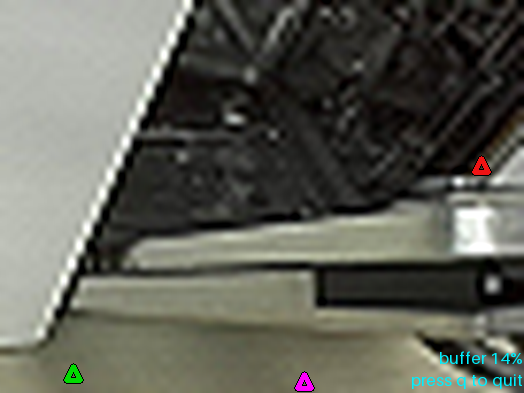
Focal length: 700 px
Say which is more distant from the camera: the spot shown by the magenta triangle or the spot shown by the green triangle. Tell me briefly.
The spot shown by the magenta triangle is the farther one.
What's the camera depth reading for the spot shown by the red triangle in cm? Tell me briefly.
Estimated at 111.7 cm.
